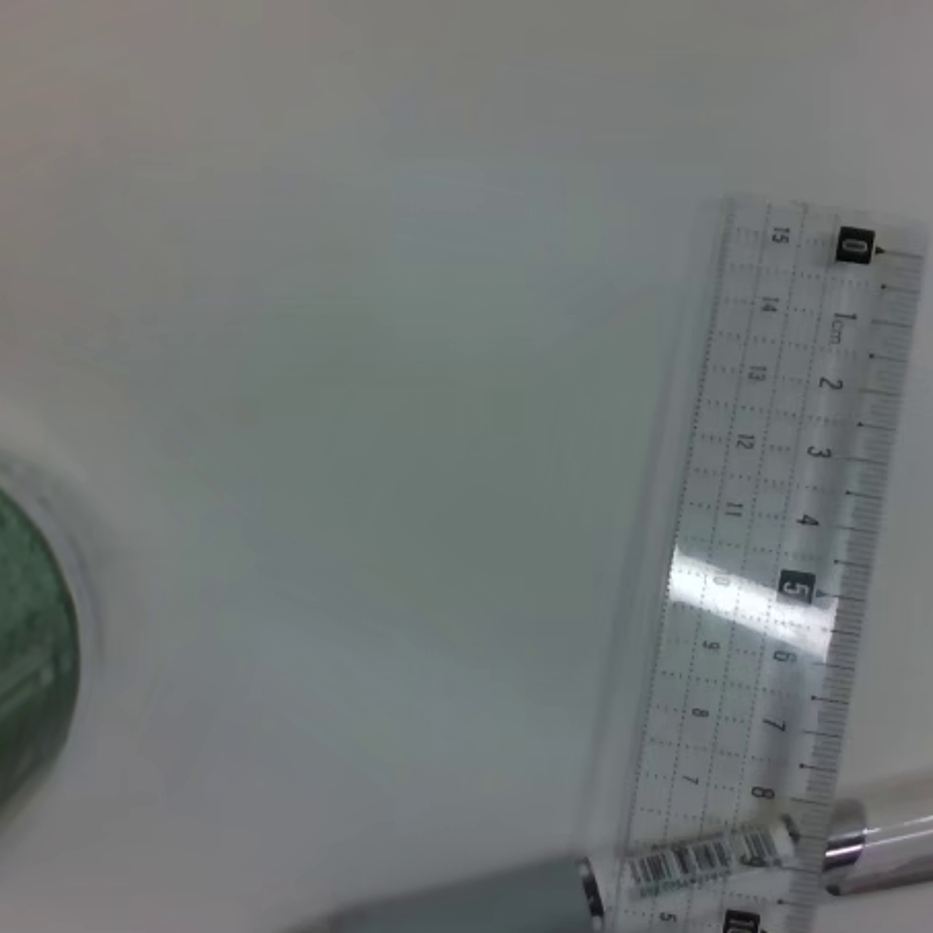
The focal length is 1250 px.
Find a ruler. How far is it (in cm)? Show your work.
Location: (816, 287)
Edge pixels: (665, 588), (865, 621)
Apparent span = sqrt((865 - 665)**2 + (621 - 588)**2) = 203 px
True span ~ 3.0 cm
Distance from the camera = focal length * true span / apparent span = 1250 * 3.0 / 203 = 18.5 cm
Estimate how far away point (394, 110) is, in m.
0.186
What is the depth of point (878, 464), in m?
0.188
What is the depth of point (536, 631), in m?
0.190
